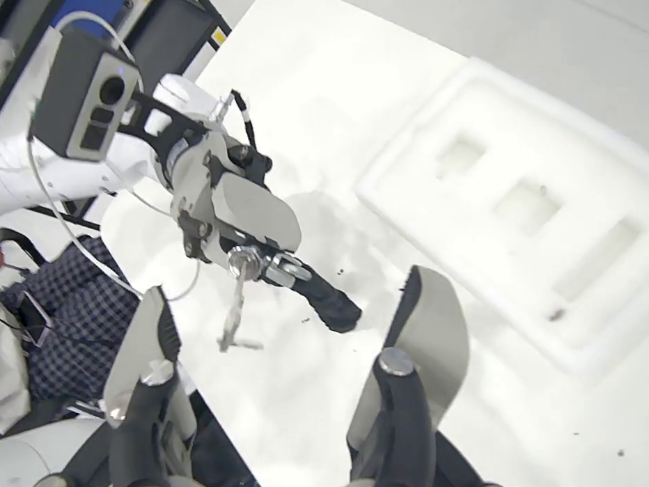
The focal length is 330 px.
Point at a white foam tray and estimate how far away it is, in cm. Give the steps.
Location: (542, 210)
Edge pixels: (474, 294), (611, 130)
Size in the image = √((611 - 474)² + (294 - 130)²) = 214 px
True size ≈ 21.3 cm
Depth = focal length × true size / size in the image = 330 × 21.3 / 214 = 32.8 cm
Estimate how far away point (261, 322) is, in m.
0.49
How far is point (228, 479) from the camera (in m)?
0.82
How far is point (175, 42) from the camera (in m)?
0.97
